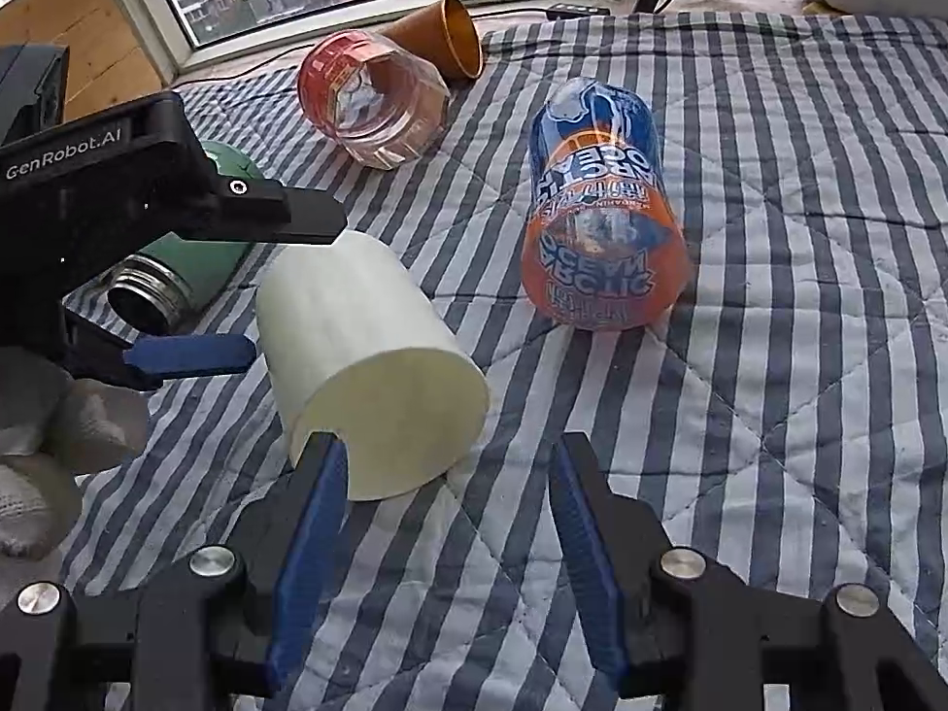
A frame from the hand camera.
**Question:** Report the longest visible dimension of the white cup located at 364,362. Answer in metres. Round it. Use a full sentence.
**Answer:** At its longest, the white cup located at 364,362 measures roughly 0.11 metres.

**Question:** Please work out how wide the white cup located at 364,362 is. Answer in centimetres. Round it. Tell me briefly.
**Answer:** The white cup located at 364,362 measures 7 centimetres across.

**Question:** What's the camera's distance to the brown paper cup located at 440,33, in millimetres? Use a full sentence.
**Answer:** From the viewpoint of this photo, the brown paper cup located at 440,33 is 439 millimetres away.

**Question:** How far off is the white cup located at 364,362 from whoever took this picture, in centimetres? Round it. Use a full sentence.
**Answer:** The z-distance from the camera to the white cup located at 364,362 is 19 centimetres.

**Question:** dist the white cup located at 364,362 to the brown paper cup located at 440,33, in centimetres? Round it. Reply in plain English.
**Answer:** Straight-line distance, the white cup located at 364,362 to the brown paper cup located at 440,33: 34 centimetres.

